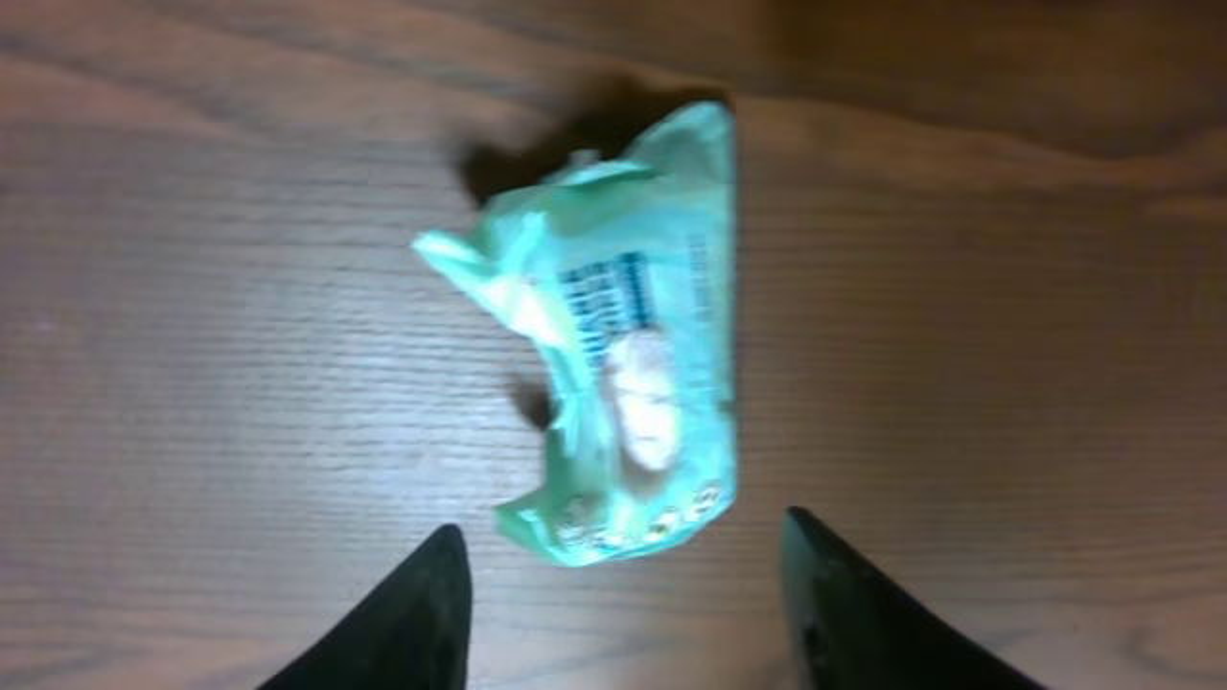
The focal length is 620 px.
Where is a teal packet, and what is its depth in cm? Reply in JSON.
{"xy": [595, 257], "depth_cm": 13.2}
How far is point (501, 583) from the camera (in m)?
0.220
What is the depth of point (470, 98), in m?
0.148
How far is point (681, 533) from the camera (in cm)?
16.6
